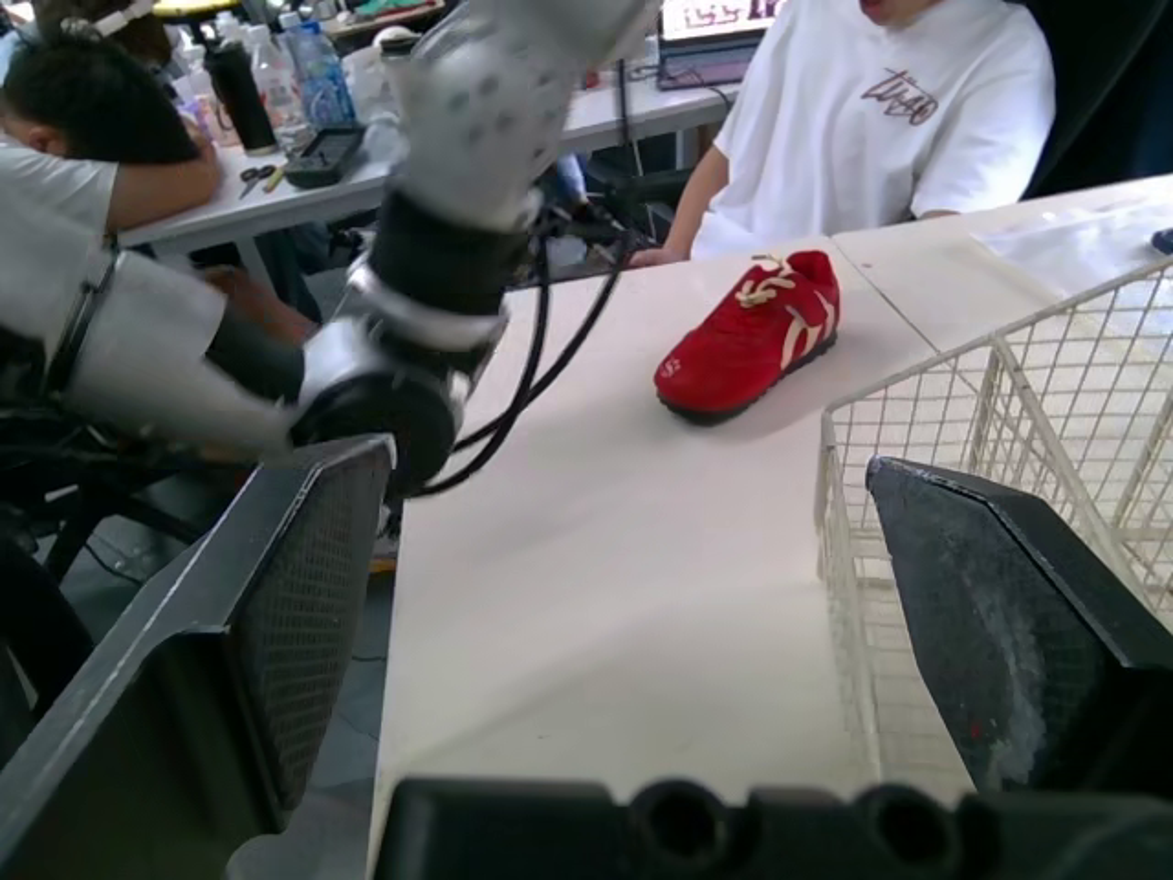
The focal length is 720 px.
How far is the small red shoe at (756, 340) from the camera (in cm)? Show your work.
True size ≈ 6.7 cm
Endpoints: (721, 305), (789, 373)
Size in pixels = √((789 - 721)² + (373 - 305)²) = 96 px
Distance from the camera = focal length × true size / size in pixels = 720 × 6.7 / 96 = 50.2 cm
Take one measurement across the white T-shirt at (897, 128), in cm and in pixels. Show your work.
True size ≈ 44.3 cm
Endpoints: (723, 128), (1049, 128)
Size in pixels = 1049 - 723 = 326 px
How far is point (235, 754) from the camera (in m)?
0.07
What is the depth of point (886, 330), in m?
0.52
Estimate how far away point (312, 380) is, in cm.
28.0
